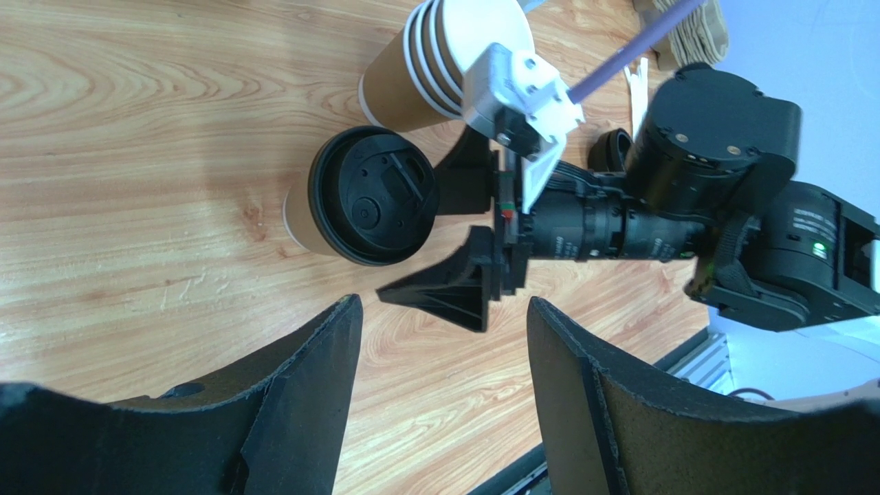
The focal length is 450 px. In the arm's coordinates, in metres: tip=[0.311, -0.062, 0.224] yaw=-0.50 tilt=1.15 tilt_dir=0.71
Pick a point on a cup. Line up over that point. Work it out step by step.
Cup: at (372, 196)
Where the gripper would land: (256, 312)
Offset right in the picture ≈ 0.033 m
Offset up in the picture ≈ 0.068 m
Picture right, in the arm's axes = (cos(yaw), sin(yaw)) = (cos(-0.50), sin(-0.50)) = (0.878, -0.479)
Picture up, in the arm's axes = (-sin(yaw), cos(yaw)) = (0.479, 0.878)
Move = offset right × picture right + offset up × picture up = 0.033 × (0.878, -0.479) + 0.068 × (0.479, 0.878) = (0.062, 0.044) m
Target = tip + move = (0.311, -0.062) + (0.062, 0.044) = (0.373, -0.018) m
Distance to move = √(0.062² + 0.044²) = 0.076 m
Already lined up (within 0.02 m)? 0.076 ≥ 0.02, so no
